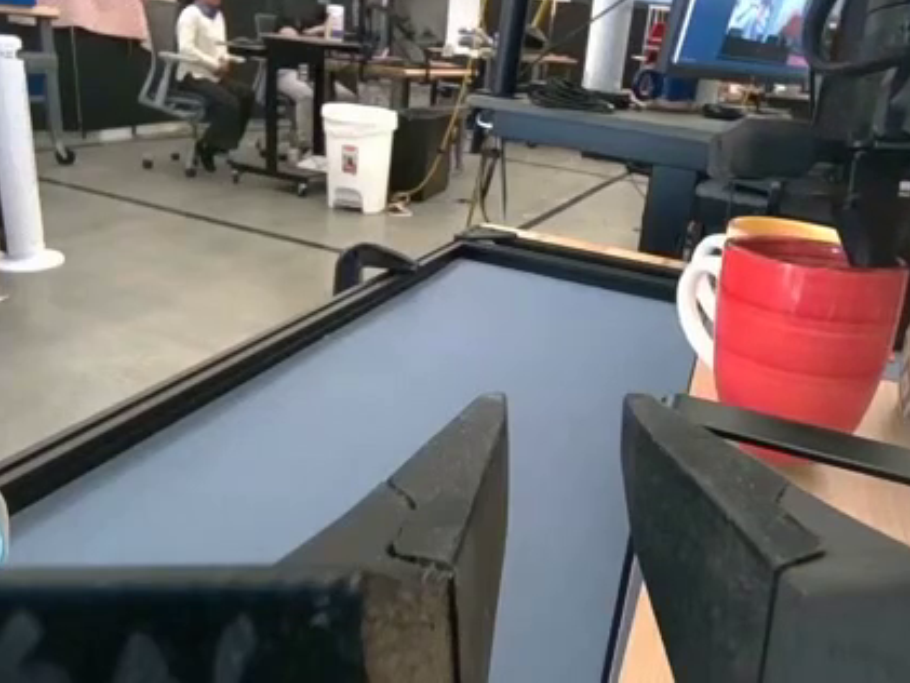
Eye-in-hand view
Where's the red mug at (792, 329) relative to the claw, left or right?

right

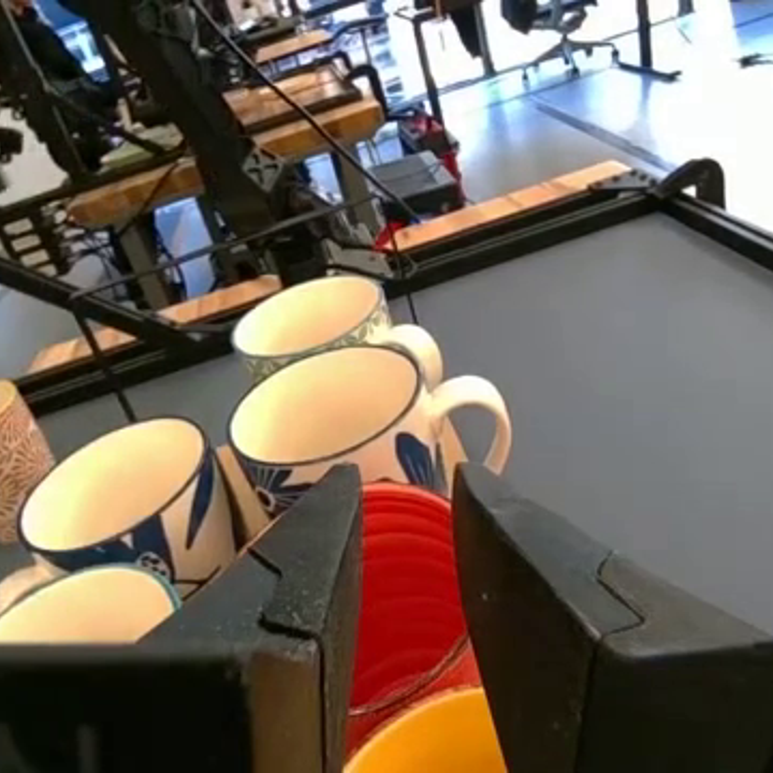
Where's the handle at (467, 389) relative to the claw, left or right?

right

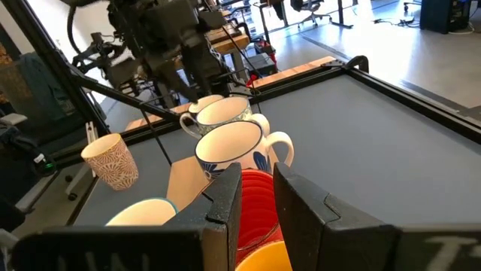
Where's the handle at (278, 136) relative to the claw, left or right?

right

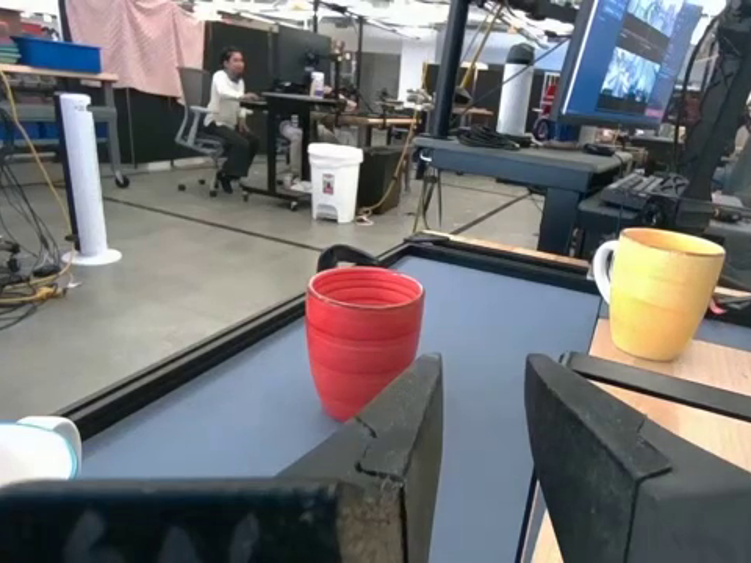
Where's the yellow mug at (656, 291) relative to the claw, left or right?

right

